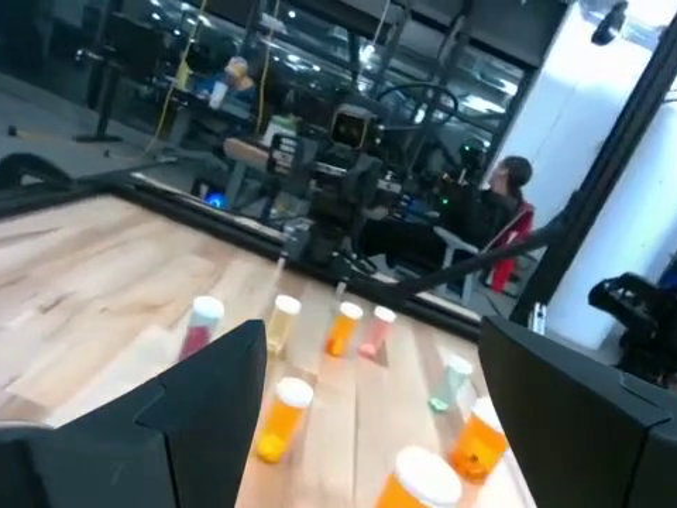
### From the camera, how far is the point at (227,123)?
Approx. 369.8 centimetres.

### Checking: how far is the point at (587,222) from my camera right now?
Approx. 73.5 centimetres.

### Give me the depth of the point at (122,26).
Approx. 378.0 centimetres.

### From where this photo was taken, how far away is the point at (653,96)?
Approx. 65.5 centimetres.

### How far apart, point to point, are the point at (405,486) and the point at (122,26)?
Approx. 446.1 centimetres.

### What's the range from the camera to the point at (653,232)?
Approx. 336.6 centimetres.

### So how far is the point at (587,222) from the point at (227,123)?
Approx. 338.9 centimetres.

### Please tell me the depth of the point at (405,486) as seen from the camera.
Approx. 28.7 centimetres.

